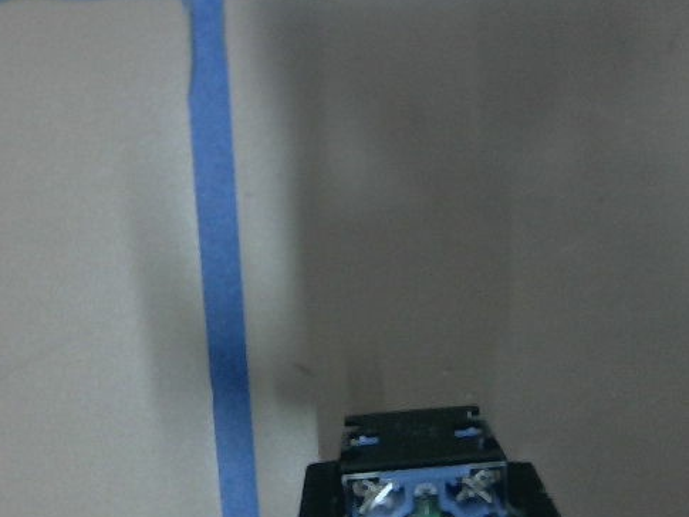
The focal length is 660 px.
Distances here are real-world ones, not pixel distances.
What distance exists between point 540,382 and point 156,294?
10.2 cm

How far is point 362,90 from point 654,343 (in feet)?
0.325

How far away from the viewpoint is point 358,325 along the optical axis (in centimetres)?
16.9

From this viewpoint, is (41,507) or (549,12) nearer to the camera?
(549,12)

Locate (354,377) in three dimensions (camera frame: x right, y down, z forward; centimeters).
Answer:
(0.3, 3.1, 17.1)

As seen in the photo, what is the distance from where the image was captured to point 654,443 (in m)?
0.174

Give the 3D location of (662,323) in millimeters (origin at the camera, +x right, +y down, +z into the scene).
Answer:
(83, 17, 168)

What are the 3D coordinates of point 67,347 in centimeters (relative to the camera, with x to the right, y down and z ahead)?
(-7.1, 2.3, 17.2)

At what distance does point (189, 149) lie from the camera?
16.1 cm

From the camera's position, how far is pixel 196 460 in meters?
0.176

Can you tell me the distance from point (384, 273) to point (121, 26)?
8.6cm

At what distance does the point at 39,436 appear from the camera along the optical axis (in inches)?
6.95

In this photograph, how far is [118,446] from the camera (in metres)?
0.176

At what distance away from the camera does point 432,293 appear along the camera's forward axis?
167 millimetres

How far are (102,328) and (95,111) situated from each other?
0.177ft

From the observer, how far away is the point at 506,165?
0.161m

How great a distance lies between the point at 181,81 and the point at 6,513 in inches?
4.94

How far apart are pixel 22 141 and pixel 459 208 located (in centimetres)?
10.8

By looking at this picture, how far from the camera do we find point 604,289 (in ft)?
0.546
